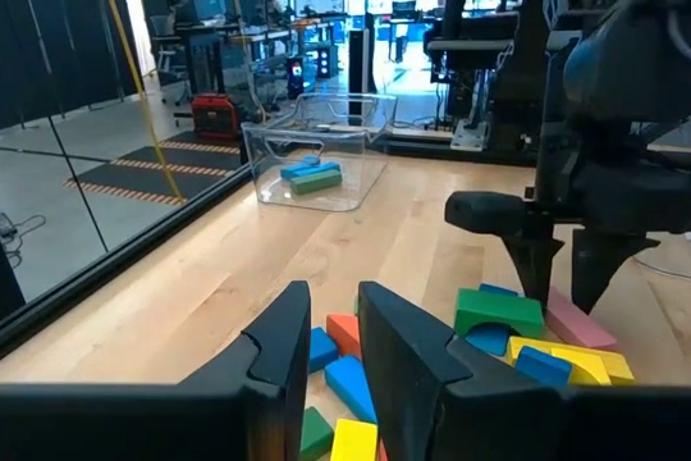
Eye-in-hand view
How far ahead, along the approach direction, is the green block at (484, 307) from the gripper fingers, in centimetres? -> 18.0 cm.
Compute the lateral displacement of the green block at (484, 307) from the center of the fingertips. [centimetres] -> 13.4 cm to the right.
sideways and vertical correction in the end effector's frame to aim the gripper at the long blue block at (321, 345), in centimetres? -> 1.1 cm to the right, 12.7 cm down.
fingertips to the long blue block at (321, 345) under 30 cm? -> Yes.
